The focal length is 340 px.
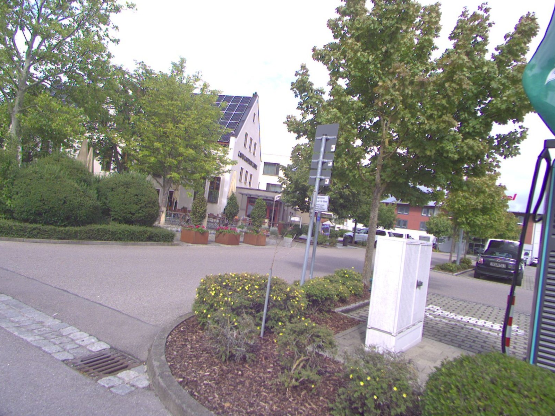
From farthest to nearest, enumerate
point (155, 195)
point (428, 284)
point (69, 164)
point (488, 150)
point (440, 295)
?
point (155, 195) > point (69, 164) > point (440, 295) > point (488, 150) > point (428, 284)

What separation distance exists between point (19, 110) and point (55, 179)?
1007 cm

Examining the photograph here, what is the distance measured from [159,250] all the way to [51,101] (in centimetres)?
1088

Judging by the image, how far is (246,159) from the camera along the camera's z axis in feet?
121

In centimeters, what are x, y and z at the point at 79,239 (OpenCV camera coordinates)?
(-569, 87, 961)

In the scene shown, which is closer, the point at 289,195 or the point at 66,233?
the point at 66,233

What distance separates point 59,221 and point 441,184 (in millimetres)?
9998

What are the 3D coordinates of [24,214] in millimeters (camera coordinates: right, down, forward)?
(-6629, 161, 8729)

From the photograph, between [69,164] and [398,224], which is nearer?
[69,164]

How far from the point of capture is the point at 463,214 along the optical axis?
16.8m

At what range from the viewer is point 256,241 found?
16.8 m

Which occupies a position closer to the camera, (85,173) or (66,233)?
(66,233)

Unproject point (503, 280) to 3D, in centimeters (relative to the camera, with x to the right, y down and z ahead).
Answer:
(1032, 320, 1592)

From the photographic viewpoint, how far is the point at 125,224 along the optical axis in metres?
11.3

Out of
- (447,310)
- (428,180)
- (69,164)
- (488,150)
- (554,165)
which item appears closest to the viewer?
(554,165)

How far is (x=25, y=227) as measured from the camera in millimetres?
8674

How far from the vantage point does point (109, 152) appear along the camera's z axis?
91.1ft

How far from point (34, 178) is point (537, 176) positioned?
1052 cm

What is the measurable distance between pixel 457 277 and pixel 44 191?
14.8m

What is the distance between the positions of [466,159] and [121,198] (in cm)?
990

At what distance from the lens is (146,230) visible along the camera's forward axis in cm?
1136

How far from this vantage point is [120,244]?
1051 centimetres

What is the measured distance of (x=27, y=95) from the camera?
15.8 metres
